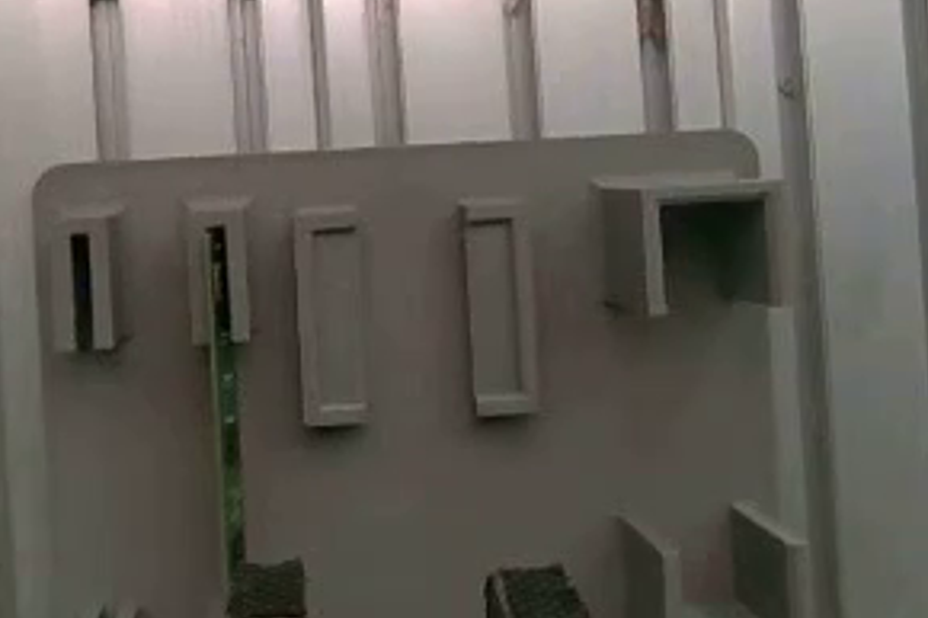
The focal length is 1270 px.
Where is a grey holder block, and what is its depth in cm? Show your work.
Position in the image: (731, 225)
Endpoints: (602, 249), (777, 234)
Apparent size = √((777 − 602)² + (249 − 234)²) = 176 px
Actual size ≈ 4.7 cm
Distance = focal length × actual size / apparent size = 1270 × 4.7 / 176 = 33.9 cm
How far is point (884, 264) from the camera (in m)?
0.372
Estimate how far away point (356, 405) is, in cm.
34.8
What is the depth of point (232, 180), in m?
0.358
